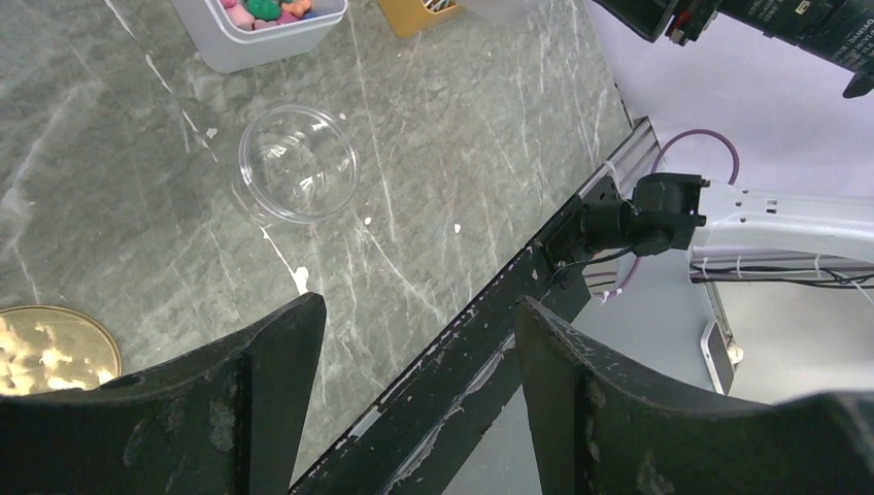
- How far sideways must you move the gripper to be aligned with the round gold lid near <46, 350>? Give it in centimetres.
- Left 21.8 cm
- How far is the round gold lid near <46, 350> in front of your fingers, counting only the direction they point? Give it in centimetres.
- About 3.2 cm
